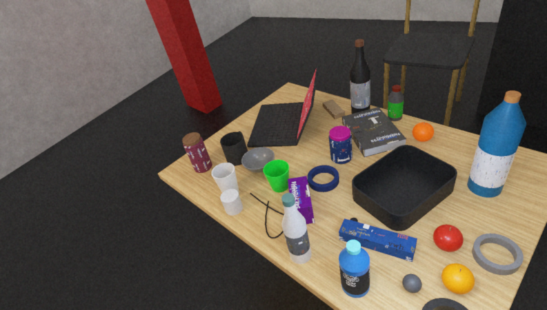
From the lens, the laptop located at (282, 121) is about 5 ft away.
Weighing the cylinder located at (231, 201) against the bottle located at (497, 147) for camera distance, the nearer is the bottle.
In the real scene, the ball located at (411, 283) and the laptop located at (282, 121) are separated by 3 ft, point to point.
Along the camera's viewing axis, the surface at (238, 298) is 5 ft out.
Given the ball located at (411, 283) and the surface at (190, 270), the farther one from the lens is the surface at (190, 270).
